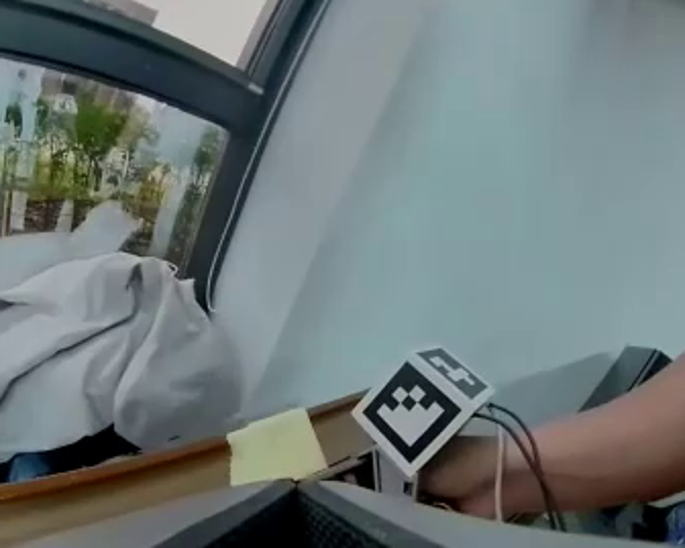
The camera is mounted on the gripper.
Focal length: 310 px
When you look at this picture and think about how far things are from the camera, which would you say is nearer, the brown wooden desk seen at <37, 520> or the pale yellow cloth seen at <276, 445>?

the brown wooden desk

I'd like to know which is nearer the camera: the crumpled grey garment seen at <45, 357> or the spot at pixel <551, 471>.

the spot at pixel <551, 471>

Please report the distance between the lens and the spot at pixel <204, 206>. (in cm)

roughly 66.7 cm

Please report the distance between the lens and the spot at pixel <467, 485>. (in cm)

roughly 17.9 cm

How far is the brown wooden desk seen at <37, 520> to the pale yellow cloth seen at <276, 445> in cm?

roughly 22.0 cm

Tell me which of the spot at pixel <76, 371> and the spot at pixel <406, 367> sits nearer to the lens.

the spot at pixel <406, 367>

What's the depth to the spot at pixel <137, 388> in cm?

roughly 33.9 cm

